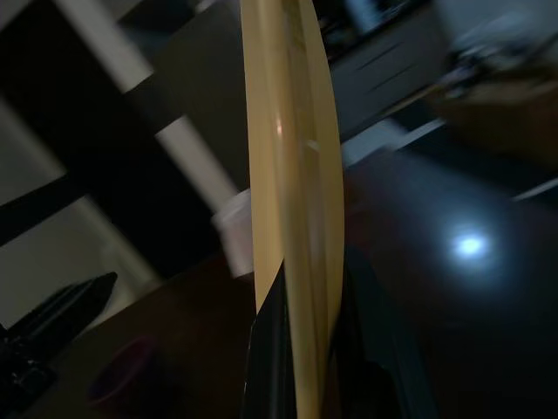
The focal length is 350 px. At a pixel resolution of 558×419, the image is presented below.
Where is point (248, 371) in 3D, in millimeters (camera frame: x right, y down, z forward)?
(-5, 32, 67)

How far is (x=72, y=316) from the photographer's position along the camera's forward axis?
0.260 metres

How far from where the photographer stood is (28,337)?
0.768 feet

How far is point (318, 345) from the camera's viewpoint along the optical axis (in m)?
0.067

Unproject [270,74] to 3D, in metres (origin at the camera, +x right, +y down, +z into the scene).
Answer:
(-0.001, -0.024, 0.066)

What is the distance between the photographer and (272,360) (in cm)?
6.5

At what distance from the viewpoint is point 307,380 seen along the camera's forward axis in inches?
2.55

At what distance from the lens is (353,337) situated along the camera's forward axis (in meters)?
0.069

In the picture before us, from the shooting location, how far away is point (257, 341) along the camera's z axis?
0.071m

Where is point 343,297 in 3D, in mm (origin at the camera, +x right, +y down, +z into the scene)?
(15, 21, 80)

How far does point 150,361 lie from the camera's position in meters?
0.438

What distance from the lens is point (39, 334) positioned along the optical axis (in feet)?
0.779
